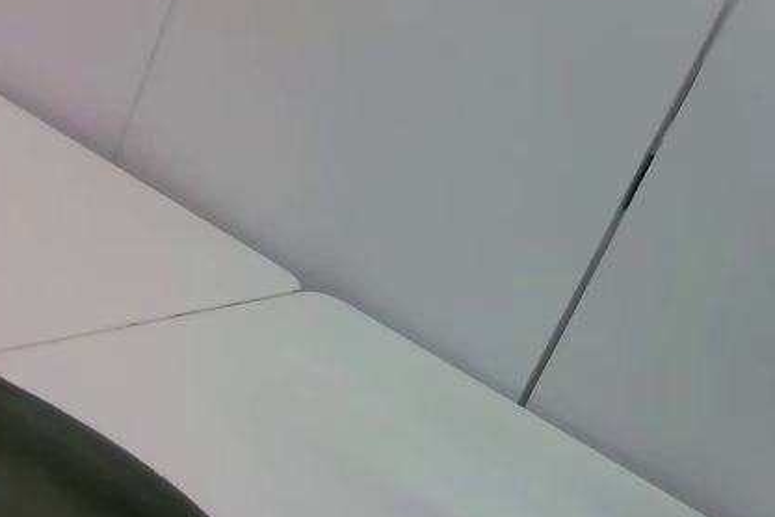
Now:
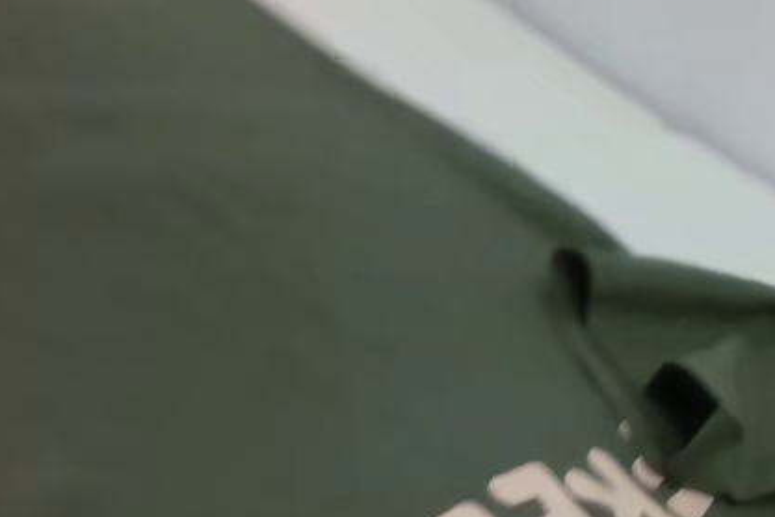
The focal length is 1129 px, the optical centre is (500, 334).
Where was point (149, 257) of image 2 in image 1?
out of view
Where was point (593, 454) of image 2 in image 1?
out of view
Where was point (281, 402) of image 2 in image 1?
out of view
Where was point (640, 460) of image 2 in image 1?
out of view
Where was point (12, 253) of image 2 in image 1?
out of view
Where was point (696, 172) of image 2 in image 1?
[342, 345]
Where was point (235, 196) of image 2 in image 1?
out of view
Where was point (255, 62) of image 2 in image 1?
out of view
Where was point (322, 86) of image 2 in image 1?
out of view
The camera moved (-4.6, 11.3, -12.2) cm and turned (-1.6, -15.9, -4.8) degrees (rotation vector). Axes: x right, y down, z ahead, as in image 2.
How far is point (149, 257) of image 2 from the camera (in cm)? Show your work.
Same point in image 1: out of view, so can't triangulate
Depth ≈ 40.8 cm
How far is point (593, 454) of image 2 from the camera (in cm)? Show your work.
Same point in image 1: out of view, so can't triangulate
Depth ≈ 41.2 cm
